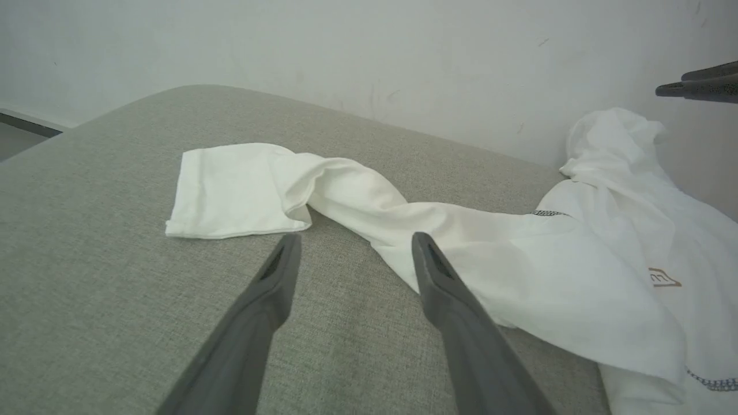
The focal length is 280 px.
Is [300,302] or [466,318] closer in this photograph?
[466,318]

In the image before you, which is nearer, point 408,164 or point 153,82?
point 408,164

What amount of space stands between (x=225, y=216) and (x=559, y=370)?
0.721 ft

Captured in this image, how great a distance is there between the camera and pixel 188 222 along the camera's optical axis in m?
0.184

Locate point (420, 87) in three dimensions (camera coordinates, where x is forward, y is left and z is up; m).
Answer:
(0.487, -0.093, 0.195)

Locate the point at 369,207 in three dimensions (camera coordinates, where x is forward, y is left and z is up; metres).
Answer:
(0.168, -0.002, -0.004)

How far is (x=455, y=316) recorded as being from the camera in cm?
7.0

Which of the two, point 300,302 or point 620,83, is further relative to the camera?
point 620,83

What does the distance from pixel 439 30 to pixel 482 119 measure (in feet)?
0.531

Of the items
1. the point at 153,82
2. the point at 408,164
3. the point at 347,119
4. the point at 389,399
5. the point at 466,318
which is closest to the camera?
the point at 466,318

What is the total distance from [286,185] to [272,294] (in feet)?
0.332

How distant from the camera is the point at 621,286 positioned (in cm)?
13.7

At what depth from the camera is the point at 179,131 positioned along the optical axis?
0.939ft

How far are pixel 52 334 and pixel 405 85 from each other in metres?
0.500

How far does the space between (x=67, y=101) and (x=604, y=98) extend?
1242 mm

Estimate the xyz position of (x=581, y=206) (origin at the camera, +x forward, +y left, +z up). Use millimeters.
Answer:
(239, -184, -4)

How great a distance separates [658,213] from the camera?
238mm

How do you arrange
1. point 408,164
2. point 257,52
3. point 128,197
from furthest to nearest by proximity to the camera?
point 257,52
point 408,164
point 128,197

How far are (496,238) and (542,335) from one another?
6.4 centimetres

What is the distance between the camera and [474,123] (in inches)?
19.68

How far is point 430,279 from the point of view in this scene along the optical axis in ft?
0.264

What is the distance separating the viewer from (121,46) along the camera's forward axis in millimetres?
589

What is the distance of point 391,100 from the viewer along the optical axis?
51.5cm
